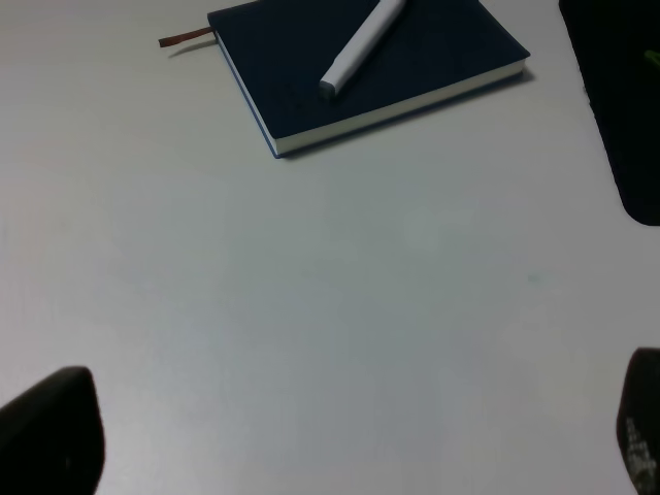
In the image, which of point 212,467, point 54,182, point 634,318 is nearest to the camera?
point 212,467

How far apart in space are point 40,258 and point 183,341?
117 millimetres

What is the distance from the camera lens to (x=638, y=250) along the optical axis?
0.416 meters

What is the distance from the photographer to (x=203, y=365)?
37.5 centimetres

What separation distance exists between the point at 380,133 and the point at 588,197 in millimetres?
154

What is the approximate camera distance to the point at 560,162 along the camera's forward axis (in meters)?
0.456

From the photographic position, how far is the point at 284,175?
1.483 ft

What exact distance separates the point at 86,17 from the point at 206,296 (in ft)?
0.990

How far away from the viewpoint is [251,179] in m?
0.450

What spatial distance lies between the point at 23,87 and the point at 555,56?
1.403 feet

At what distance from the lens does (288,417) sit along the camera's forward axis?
0.358 metres

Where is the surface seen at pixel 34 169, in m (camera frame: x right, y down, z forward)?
(-0.212, -0.054, 0.456)

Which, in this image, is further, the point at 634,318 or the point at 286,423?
the point at 634,318

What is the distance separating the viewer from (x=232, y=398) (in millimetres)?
364

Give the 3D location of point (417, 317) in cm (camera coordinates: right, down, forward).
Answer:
(5.5, 4.6, 39.1)

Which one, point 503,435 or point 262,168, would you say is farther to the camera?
point 262,168

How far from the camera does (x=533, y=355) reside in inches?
14.85

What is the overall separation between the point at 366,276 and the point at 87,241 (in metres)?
0.188

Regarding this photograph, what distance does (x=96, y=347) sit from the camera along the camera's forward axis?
0.382 meters

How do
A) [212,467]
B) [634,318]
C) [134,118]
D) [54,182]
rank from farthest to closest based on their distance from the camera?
[134,118], [54,182], [634,318], [212,467]

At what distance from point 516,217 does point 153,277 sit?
0.246m

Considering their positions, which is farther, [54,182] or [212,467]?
[54,182]

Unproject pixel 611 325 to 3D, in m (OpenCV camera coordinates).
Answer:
(0.173, 0.050, 0.388)
